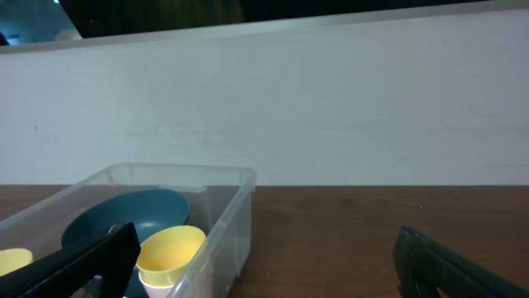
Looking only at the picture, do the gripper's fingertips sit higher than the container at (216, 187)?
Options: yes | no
no
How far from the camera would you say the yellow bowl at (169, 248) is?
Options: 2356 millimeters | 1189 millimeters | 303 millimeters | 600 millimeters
303 millimeters
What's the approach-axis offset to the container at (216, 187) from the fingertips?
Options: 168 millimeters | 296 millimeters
296 millimeters
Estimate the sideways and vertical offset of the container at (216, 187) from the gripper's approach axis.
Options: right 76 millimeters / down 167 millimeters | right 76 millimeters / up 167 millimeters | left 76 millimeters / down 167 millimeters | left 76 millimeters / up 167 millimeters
left 76 millimeters / down 167 millimeters
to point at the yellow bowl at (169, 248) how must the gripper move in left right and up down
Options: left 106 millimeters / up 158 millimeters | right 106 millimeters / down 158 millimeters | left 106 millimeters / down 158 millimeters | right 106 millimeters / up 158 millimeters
left 106 millimeters / down 158 millimeters
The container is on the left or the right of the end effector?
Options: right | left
left
